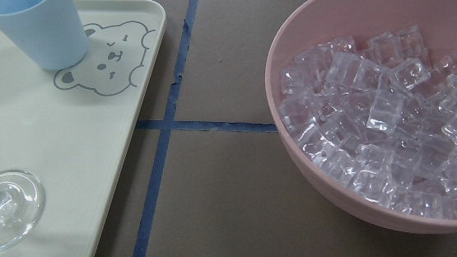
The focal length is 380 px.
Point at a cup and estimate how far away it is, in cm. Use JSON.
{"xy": [58, 39], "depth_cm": 36.8}
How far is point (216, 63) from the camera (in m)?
0.393
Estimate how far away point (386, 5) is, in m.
0.314
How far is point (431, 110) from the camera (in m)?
0.292
